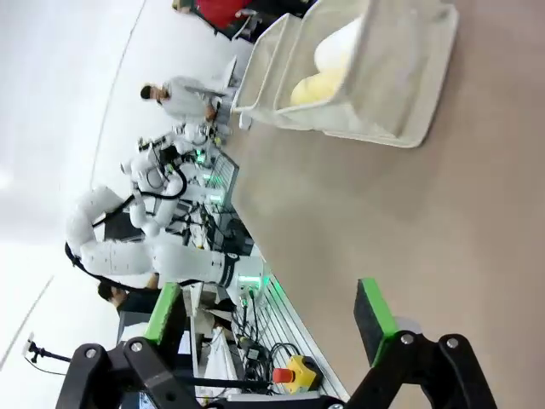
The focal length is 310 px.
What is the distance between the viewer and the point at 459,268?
259 mm

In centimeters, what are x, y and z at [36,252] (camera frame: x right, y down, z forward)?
(-335.3, 59.2, 346.0)

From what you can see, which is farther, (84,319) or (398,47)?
(84,319)

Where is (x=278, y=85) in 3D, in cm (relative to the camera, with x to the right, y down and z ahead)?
(0.9, -24.2, 56.8)

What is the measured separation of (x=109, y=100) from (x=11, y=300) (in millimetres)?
3169

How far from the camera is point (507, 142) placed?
0.753 ft

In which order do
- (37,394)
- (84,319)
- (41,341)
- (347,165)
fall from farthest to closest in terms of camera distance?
(84,319) > (41,341) > (37,394) > (347,165)

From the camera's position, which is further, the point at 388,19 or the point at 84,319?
the point at 84,319

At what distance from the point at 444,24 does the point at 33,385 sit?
3.419m

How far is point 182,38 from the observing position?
4.184 metres

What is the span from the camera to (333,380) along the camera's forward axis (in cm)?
59.2

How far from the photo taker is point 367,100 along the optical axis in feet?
1.012

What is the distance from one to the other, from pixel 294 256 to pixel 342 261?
16.8cm

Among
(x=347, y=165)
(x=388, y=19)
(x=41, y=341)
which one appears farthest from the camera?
(x=41, y=341)

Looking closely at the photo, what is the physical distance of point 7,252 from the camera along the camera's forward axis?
3.148 meters

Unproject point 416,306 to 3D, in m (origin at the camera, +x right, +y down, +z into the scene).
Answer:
(0.153, 0.102, 0.296)

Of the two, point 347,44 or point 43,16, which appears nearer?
point 347,44

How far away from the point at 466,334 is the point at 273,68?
1.781 feet

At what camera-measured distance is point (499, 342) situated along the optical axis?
194 mm

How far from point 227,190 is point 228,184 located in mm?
63

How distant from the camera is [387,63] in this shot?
296 millimetres

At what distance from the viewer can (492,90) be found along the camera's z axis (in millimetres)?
249

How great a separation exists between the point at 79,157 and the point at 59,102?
0.945 m
